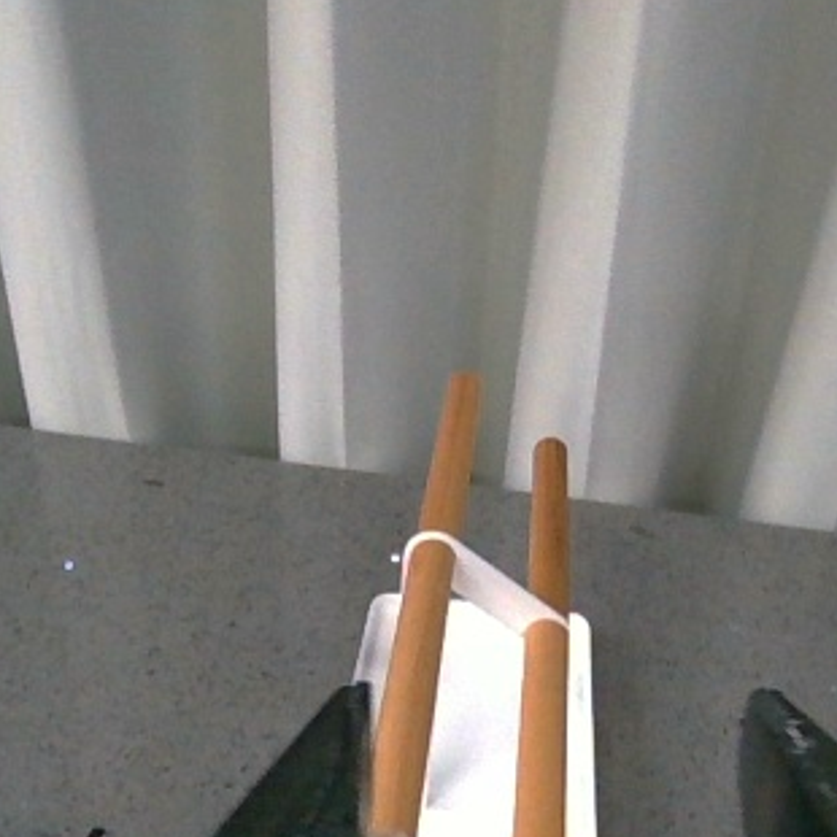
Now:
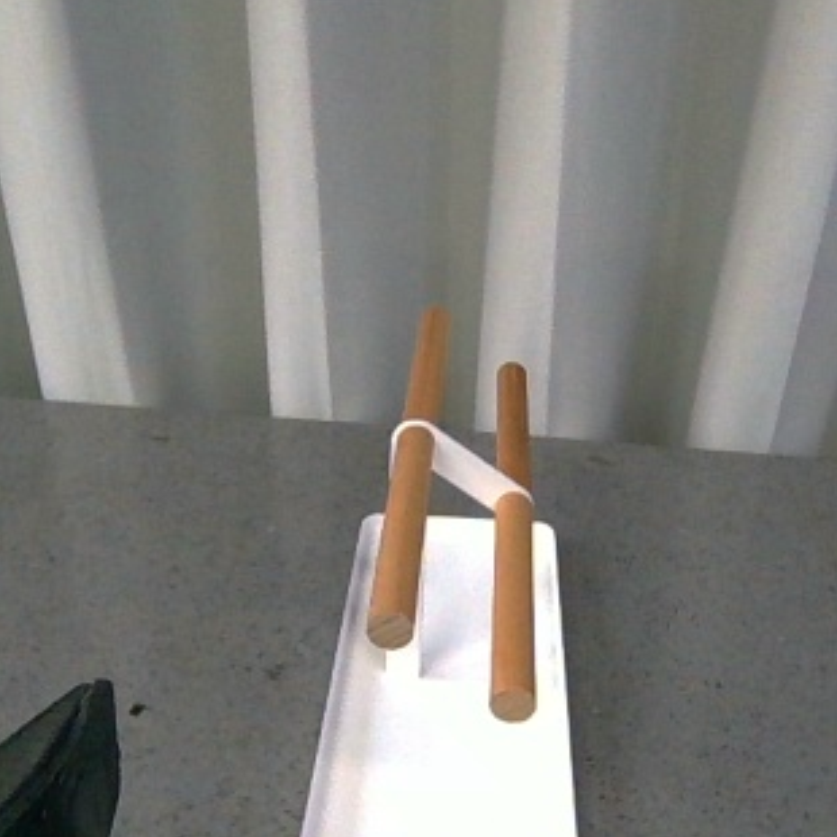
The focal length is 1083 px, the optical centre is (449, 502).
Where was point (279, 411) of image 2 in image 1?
[288, 455]
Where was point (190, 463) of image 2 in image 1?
[184, 514]
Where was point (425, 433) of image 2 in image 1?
[444, 548]
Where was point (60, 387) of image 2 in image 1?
[48, 415]
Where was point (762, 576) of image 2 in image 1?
[825, 689]
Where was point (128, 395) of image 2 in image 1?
[122, 428]
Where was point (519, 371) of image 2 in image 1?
[559, 448]
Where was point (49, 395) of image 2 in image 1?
[37, 424]
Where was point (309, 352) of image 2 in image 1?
[323, 395]
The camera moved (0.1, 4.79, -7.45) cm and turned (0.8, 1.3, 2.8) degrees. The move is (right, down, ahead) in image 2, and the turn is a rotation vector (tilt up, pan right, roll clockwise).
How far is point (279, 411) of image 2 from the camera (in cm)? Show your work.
Same point in image 1: (288, 455)
Lens distortion: small
With the camera's turn undone = (288, 455) rotated by (-0.8, -1.3, -2.8) degrees = (261, 479)
Disparity in y = 479 - 411 = 68 px
Pixels from centre = 479 - 502 = -23 px
Depth = (focal length * move down - pixels from centre * move ahead) / disparity = (1083 * 4.79 - (-23) * (-7.45)) / 68 = (5187.57 - 171.35) / 68 = 5016.22 / 68 = 73.8 cm
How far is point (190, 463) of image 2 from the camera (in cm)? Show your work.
Same point in image 1: (184, 514)
Lens distortion: small
With the camera's turn undone = (184, 514) rotated by (-0.8, -1.3, -2.8) degrees = (159, 543)
Disparity in y = 543 - 463 = 80 px
Pixels from centre = 543 - 502 = 41 px
Depth = (focal length * move down - pixels from centre * move ahead) / disparity = (1083 * 4.79 - 41 * (-7.45)) / 80 = (5187.57 - (-305.45)) / 80 = 5493.02 / 80 = 68.7 cm
